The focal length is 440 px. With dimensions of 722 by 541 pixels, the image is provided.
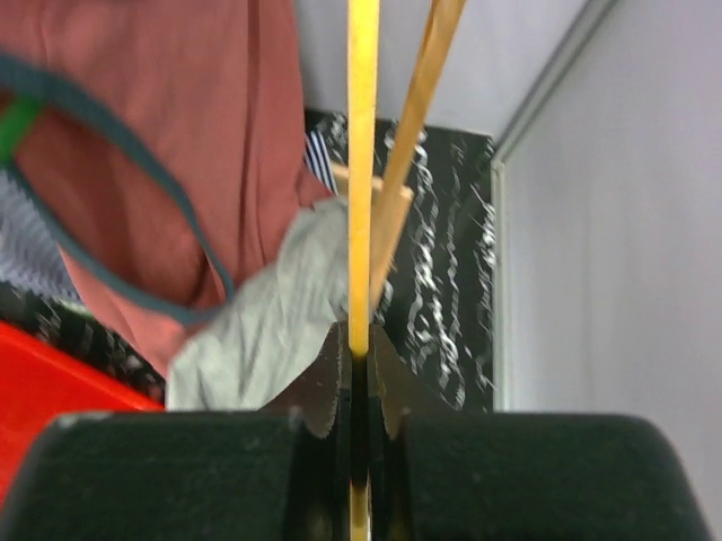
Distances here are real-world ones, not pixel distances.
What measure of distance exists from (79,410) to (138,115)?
392 mm

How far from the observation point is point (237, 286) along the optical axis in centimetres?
45.3

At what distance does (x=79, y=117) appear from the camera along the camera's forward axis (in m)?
0.239

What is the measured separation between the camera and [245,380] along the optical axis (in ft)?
1.514

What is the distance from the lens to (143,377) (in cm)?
53.4

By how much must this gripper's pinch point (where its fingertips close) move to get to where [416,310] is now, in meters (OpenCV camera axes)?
(0.071, 0.028, 0.450)

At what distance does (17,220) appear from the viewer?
30.0cm

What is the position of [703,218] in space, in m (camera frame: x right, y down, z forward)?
(0.244, -0.041, 0.315)

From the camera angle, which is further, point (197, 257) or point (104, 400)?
point (104, 400)

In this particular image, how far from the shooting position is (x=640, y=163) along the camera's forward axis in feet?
1.272

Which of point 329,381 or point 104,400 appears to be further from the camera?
point 104,400

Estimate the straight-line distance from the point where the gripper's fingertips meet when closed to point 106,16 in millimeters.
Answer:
225

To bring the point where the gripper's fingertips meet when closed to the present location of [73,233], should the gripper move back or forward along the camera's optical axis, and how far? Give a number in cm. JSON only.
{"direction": "forward", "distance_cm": 13.6}

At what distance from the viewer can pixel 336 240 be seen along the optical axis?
1.648 feet

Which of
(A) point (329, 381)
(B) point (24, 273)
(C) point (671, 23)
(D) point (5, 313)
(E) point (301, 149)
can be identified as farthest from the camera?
(D) point (5, 313)

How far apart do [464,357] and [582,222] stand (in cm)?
22.6

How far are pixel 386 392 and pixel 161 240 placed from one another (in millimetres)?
346

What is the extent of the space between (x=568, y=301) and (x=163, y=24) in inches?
17.51

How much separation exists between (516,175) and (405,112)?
1.360 feet

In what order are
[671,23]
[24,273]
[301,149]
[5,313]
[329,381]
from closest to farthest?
[329,381] < [24,273] < [671,23] < [301,149] < [5,313]

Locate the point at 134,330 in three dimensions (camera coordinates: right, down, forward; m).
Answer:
(-0.194, 0.047, 0.369)

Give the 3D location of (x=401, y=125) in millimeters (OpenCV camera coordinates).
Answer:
(25, -105, 308)

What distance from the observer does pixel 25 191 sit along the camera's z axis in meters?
0.241

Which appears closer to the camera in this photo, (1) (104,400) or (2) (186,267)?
(2) (186,267)

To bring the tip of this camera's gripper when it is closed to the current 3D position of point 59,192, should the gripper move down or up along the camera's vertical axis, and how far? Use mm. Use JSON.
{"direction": "up", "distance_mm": 70}

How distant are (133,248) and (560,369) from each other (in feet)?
1.433

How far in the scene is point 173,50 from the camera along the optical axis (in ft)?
0.985
